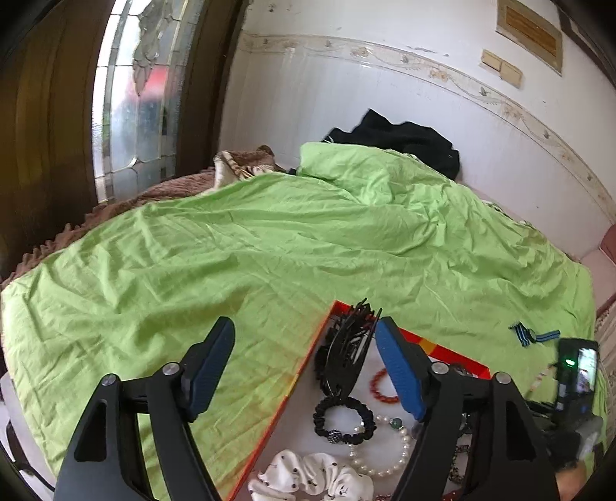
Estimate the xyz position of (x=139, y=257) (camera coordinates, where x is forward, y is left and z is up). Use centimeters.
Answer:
(25.6, 22.0, 0.0)

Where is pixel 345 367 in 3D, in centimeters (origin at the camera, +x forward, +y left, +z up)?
(20.6, -3.7, -10.4)

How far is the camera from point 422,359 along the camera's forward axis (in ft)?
0.249

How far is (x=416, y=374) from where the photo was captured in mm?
69

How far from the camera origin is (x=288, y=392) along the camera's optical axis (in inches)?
6.93

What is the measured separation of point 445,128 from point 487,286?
551mm

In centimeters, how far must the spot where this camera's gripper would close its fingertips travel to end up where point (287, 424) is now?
11.7

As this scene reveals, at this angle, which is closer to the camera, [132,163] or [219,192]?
[219,192]

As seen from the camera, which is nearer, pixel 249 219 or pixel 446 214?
pixel 249 219

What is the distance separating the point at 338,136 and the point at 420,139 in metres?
0.251

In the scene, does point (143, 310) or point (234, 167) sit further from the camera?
point (234, 167)

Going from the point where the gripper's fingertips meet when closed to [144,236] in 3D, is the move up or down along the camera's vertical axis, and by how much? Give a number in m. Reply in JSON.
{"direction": "up", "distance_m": 0.066}

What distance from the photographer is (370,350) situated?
25.9 cm

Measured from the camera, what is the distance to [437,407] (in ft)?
0.170

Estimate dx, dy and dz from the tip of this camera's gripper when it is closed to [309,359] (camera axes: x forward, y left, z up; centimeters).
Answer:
(9.5, -0.4, -6.9)

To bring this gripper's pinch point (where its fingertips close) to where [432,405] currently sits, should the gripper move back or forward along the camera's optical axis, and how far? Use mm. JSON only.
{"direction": "back", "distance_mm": 75}

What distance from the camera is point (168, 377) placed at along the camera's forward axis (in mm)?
64

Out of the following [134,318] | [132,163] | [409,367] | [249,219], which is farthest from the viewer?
[132,163]

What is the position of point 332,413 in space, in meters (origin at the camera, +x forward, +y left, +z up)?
(0.184, -0.025, -0.145)

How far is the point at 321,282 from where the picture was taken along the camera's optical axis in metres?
0.332

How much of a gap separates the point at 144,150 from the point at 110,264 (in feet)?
2.185

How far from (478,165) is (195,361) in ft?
3.036

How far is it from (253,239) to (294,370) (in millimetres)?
227

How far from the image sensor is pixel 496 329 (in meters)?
0.344

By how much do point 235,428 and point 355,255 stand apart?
0.336 meters

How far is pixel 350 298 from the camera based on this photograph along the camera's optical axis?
32.6cm

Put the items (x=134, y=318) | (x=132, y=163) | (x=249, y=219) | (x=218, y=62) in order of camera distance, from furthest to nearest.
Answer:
1. (x=218, y=62)
2. (x=132, y=163)
3. (x=249, y=219)
4. (x=134, y=318)
